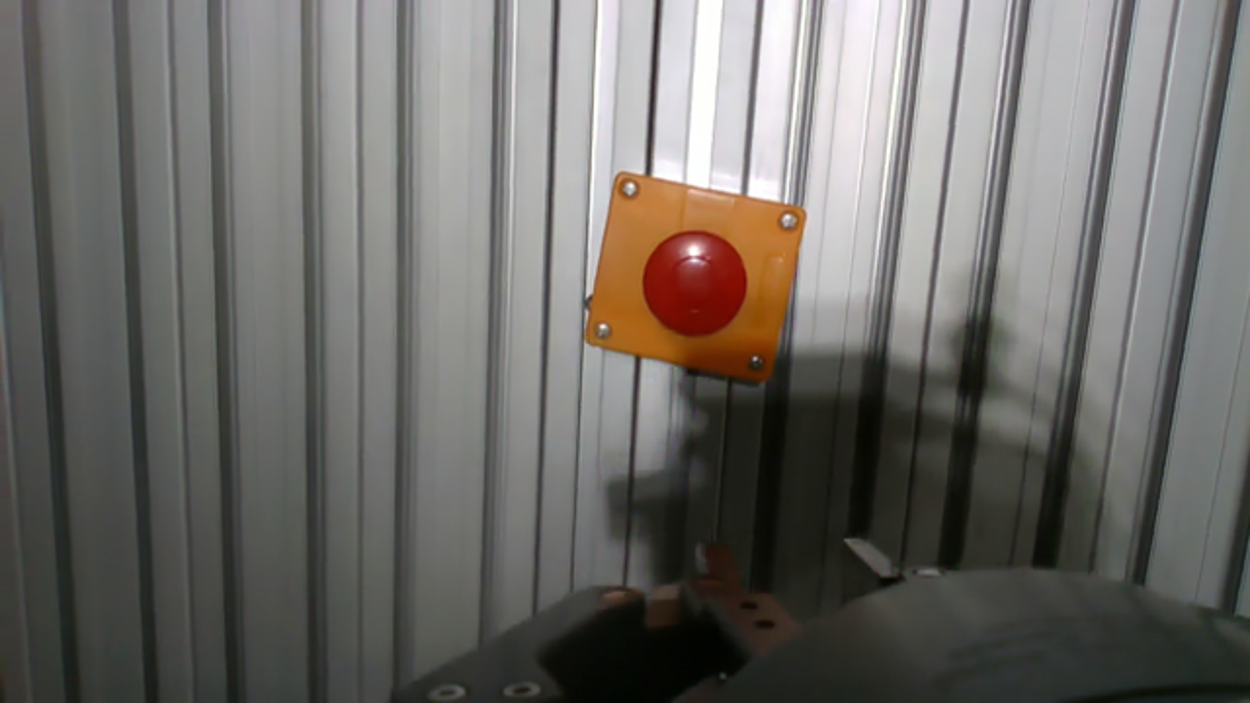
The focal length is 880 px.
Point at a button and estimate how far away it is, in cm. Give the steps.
Location: (696, 272)
Opposite edges: (643, 284), (745, 284)
Apparent span = 745 - 643 = 102 px
True span ≈ 3.9 cm
Distance = focal length · true span / apparent span = 880 · 3.9 / 102 = 33.6 cm
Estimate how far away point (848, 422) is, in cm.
42.3
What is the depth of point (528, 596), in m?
0.449
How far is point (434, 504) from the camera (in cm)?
44.3
